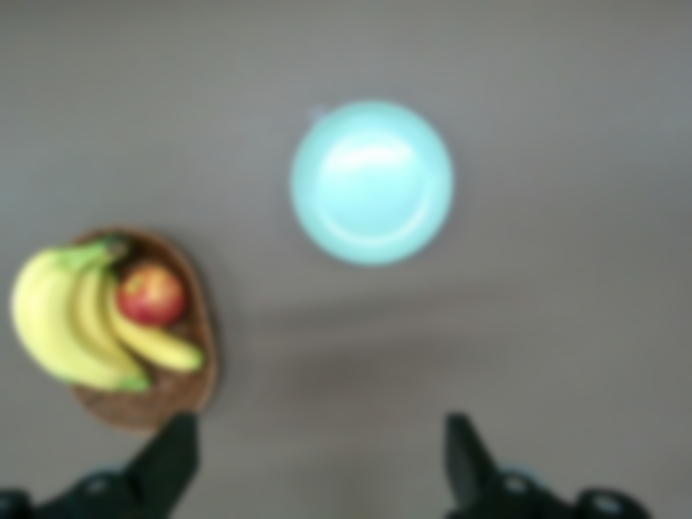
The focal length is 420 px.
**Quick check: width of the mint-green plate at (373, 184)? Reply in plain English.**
Side to side, the width of the mint-green plate at (373, 184) is about 19.8 cm.

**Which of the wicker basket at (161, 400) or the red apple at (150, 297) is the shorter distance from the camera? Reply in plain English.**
Comparing how far the wicker basket at (161, 400) and the red apple at (150, 297) are from the camera, the nearer is the red apple.

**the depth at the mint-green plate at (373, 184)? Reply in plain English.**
From the viewpoint of this photo, the mint-green plate at (373, 184) is 53.2 cm away.

